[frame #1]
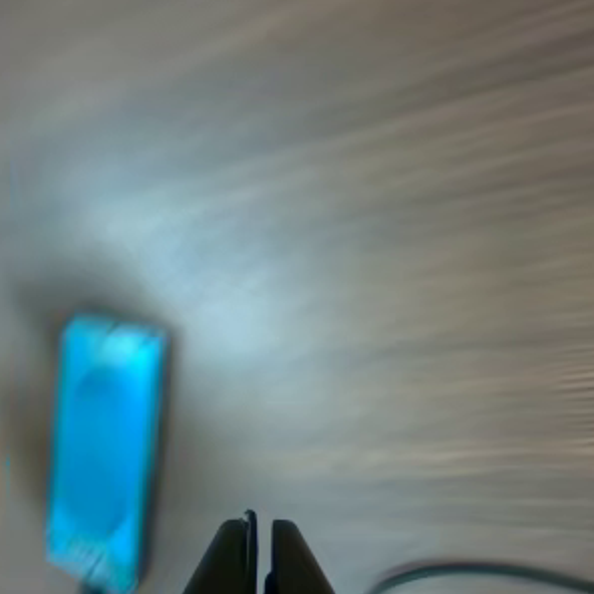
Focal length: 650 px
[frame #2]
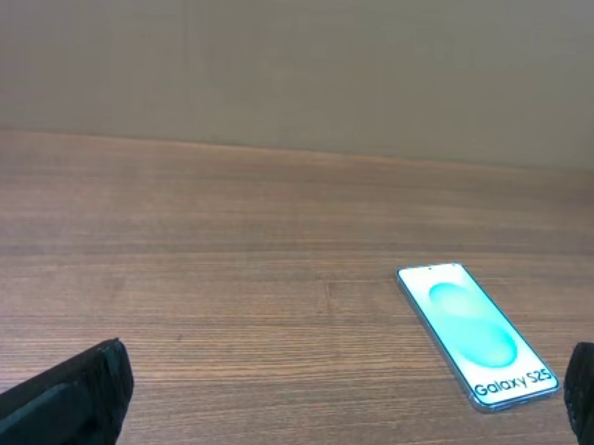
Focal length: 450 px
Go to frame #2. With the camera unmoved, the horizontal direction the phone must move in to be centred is left.
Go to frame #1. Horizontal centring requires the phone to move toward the right.
